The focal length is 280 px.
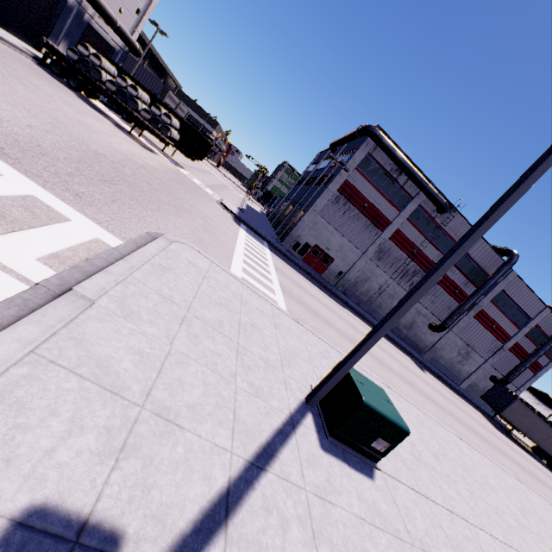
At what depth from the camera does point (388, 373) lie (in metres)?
15.0

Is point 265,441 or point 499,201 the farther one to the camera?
point 499,201

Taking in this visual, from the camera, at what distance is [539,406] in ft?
220

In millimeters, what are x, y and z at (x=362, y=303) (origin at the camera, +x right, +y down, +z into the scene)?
(10344, 3242, 32938)

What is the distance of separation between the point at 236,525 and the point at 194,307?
149 inches

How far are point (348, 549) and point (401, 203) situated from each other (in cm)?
3122

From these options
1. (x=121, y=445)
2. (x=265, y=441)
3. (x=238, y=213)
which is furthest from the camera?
(x=238, y=213)

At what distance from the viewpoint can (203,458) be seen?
10.3 ft

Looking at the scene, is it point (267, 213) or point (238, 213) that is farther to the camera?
point (267, 213)

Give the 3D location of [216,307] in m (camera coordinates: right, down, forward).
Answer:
(-1.41, 0.74, 6.51)

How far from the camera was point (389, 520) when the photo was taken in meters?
4.53

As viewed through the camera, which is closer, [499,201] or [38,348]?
[38,348]

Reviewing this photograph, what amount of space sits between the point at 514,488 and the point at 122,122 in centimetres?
3525

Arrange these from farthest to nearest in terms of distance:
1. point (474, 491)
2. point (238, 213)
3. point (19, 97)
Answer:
point (238, 213)
point (19, 97)
point (474, 491)

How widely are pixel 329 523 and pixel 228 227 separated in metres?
16.0

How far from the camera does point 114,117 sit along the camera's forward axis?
23141mm

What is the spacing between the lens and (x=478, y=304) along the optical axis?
112 ft

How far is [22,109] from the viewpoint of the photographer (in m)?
9.42

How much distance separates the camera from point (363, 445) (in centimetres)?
543

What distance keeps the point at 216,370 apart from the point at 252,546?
2.30 m

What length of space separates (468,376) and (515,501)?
3273cm

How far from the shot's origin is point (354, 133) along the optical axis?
93.7 ft

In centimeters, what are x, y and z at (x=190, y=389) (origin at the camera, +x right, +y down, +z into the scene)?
(-120, 159, 386)
